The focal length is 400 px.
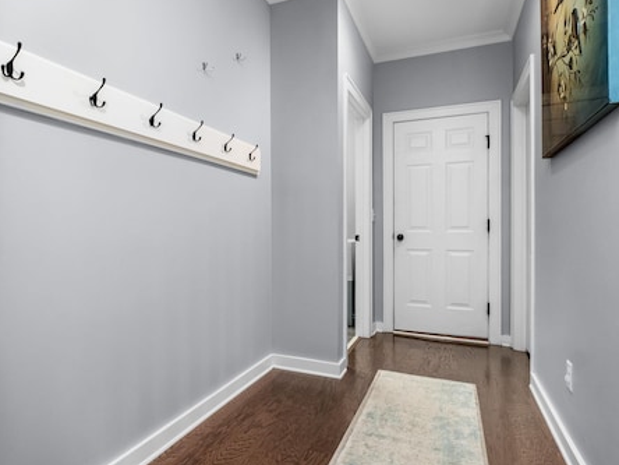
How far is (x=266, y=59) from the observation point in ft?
8.91

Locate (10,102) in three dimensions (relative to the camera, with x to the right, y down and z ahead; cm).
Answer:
(-86, -37, 106)

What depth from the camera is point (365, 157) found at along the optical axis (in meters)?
3.65

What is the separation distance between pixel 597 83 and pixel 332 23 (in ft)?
5.61

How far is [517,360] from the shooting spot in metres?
3.13

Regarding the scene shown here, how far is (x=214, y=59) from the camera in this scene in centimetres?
207

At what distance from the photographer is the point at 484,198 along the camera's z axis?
360 centimetres

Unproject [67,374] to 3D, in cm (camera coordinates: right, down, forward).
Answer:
(-80, 47, 124)

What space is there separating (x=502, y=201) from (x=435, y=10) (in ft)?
5.37

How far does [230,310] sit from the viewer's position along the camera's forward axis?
224cm

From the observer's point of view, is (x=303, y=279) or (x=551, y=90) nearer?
(x=551, y=90)

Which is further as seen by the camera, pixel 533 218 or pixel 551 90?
pixel 533 218

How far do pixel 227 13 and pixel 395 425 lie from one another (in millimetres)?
2383

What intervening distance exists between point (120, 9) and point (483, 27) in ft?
9.86

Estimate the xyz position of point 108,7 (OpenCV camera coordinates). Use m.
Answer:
(-0.74, -0.83, 1.39)

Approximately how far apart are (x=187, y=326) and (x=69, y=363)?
638mm

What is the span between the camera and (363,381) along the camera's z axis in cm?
258

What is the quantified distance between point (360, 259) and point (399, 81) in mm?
1701

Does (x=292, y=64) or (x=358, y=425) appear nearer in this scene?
(x=358, y=425)

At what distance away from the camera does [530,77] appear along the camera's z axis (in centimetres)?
264

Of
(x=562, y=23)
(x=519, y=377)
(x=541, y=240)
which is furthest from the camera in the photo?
(x=519, y=377)

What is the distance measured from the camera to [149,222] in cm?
161

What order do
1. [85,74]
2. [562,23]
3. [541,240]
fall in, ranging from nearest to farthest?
[85,74] < [562,23] < [541,240]
